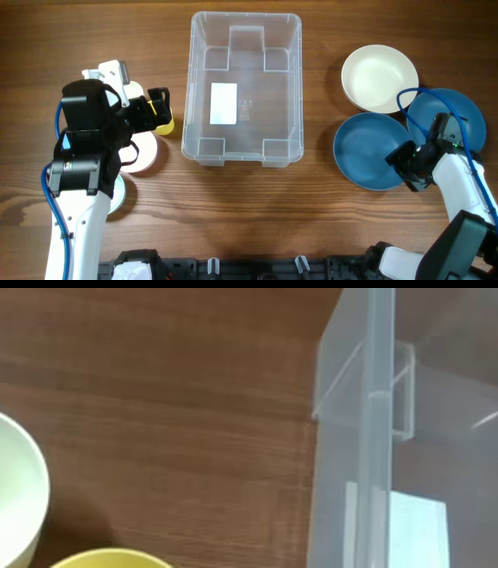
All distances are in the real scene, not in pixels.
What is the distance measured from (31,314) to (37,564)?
0.506ft

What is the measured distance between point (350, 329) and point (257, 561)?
140mm

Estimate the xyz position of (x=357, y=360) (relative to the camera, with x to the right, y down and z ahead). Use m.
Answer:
(0.057, -0.034, 0.322)

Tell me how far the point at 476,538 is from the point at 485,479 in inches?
1.77

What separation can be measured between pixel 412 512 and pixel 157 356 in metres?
0.187

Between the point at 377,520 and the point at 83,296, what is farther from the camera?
the point at 83,296

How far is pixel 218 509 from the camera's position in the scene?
362 mm

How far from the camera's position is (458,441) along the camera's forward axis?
0.421 meters

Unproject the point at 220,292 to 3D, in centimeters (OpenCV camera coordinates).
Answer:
(-1.8, -9.1, 43.3)

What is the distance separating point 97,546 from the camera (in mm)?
336

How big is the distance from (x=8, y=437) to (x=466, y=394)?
1.013 ft

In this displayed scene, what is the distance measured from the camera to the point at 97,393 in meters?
0.376

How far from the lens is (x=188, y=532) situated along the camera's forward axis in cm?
35.1

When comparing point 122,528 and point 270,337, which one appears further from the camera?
point 270,337

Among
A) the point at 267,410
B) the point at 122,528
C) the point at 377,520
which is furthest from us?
the point at 267,410

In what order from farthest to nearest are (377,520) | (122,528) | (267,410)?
(267,410) → (122,528) → (377,520)

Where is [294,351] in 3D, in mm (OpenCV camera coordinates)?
(32, -51, 427)

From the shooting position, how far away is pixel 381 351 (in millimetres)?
275

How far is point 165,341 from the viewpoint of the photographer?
0.405 m

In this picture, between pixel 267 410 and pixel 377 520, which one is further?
pixel 267 410

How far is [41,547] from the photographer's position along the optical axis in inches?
12.93

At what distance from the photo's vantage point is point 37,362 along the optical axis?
0.376m
